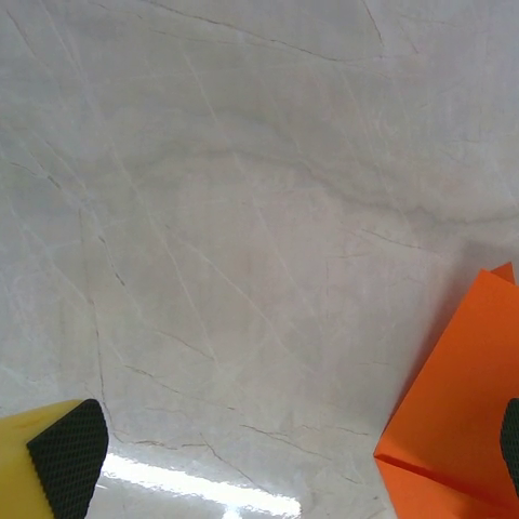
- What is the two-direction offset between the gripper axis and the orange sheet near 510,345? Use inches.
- 3.7 in right and 1.8 in down
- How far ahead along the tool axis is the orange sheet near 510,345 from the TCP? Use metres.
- 0.085 m
